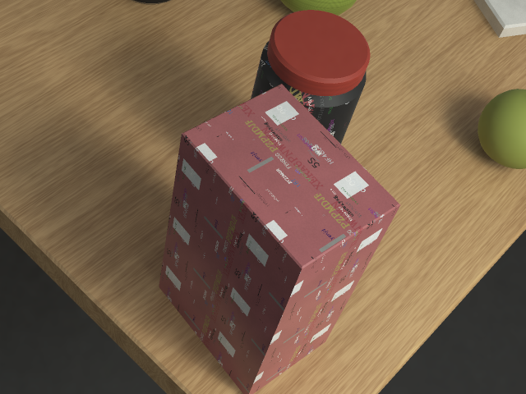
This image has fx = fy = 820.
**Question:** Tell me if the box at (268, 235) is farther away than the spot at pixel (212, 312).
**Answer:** No

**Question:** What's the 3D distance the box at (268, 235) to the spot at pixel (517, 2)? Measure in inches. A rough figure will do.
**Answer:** 19

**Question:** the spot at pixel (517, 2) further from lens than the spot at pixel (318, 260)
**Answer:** Yes

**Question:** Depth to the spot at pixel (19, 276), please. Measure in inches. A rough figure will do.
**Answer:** 49

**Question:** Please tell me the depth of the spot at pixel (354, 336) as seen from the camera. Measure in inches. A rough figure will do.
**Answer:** 21

